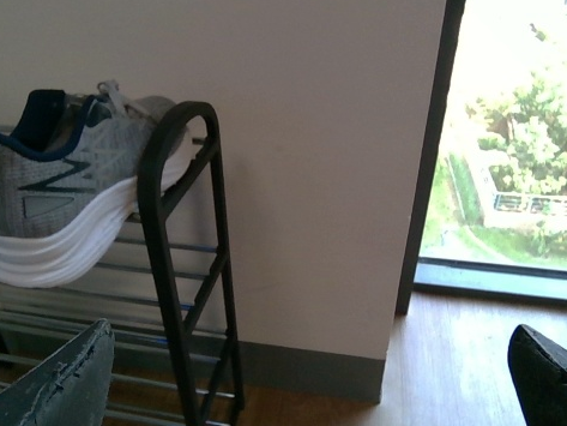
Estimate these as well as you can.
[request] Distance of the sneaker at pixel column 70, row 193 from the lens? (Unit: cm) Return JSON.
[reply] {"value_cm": 36.8}
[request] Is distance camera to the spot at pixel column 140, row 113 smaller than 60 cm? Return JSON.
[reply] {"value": true}
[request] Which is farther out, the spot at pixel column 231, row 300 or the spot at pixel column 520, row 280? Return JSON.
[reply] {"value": "spot at pixel column 520, row 280"}
